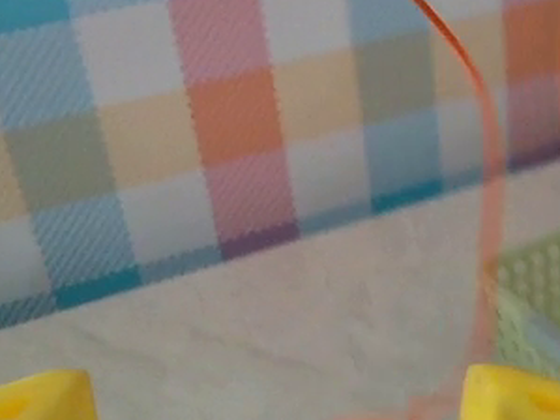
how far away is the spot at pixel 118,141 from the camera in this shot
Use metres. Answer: 0.700 m
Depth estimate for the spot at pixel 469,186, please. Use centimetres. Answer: 85.0 cm
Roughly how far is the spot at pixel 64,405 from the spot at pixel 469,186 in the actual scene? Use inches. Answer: 31.7 in
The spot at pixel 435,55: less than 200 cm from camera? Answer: yes
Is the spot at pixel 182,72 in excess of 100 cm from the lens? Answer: no
